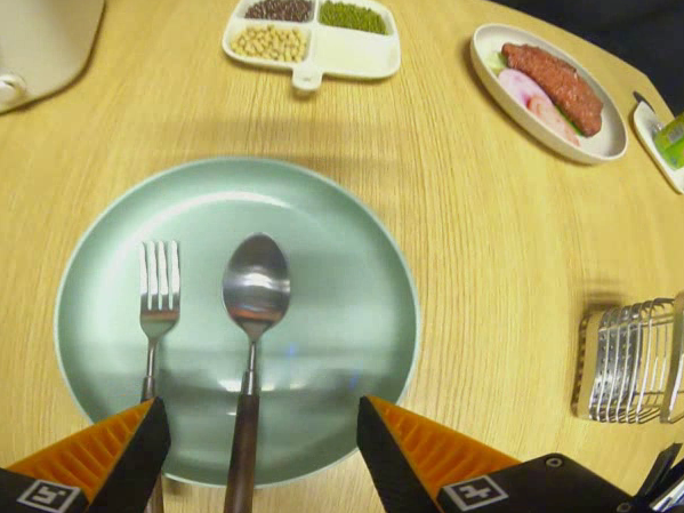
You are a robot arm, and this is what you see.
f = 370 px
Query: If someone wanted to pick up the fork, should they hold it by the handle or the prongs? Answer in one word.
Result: Handle
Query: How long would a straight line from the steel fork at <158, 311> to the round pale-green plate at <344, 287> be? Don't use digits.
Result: One hundred fourteen millimetres
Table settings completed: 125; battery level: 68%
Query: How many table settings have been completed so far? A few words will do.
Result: 125 table settings
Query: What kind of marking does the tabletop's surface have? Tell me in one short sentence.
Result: It has a fine, streaky wood grain.
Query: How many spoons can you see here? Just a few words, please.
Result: Just one spoon
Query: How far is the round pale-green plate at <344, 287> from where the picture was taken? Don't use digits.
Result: Two hundred twenty-seven millimetres
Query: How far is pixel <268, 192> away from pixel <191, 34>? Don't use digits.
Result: Two hundred forty-four millimetres
